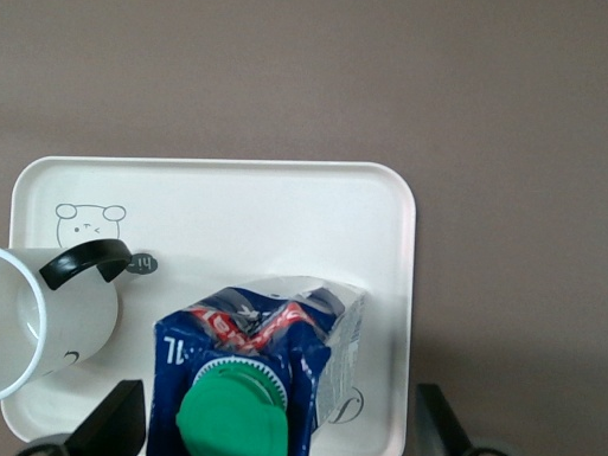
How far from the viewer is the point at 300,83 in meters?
0.337

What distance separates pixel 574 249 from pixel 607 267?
2.4cm

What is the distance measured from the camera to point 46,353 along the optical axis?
0.892ft

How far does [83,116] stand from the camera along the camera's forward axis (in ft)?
1.196

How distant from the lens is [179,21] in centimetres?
35.4

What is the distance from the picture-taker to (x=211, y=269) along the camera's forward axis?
33.9 centimetres

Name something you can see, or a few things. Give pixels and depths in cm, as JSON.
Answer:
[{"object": "green cap", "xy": [232, 425], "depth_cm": 13.2}]

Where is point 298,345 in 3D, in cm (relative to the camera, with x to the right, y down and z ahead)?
(-0.2, 3.7, 14.6)

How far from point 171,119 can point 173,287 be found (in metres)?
0.128

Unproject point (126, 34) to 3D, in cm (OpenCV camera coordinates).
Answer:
(-14.0, -15.2, 36.1)

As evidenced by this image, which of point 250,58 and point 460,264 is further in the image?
point 250,58

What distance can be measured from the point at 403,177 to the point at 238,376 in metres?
0.221

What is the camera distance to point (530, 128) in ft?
1.016

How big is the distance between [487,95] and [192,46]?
221 millimetres

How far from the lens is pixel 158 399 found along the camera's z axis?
0.143 m

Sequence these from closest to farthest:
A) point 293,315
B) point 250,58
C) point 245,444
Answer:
point 245,444 → point 293,315 → point 250,58

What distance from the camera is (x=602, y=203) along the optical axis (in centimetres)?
30.1

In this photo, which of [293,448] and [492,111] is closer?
[293,448]
